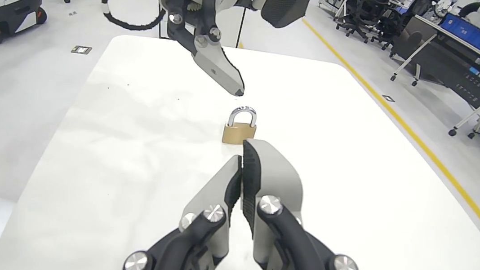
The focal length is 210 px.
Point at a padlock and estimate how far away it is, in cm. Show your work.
Pixel: (235, 132)
Edges: (227, 123), (255, 128)
Apparent span = √((255 − 227)² + (128 − 123)²) = 28 px
Real span ≈ 4.0 cm
Distance = focal length × real span ÷ apparent span = 210 × 4.0 ÷ 28 = 30.0 cm
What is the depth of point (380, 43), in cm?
386.9
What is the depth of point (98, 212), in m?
0.21
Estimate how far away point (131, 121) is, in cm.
31.1
